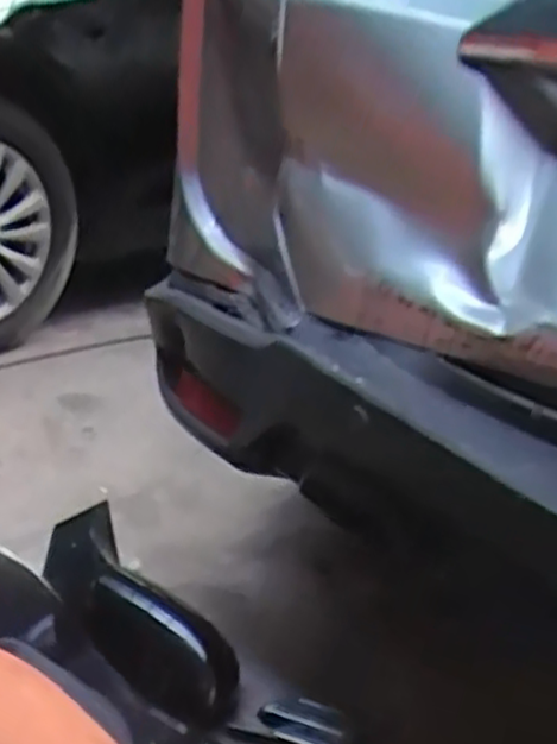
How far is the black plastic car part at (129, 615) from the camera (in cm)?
109.9
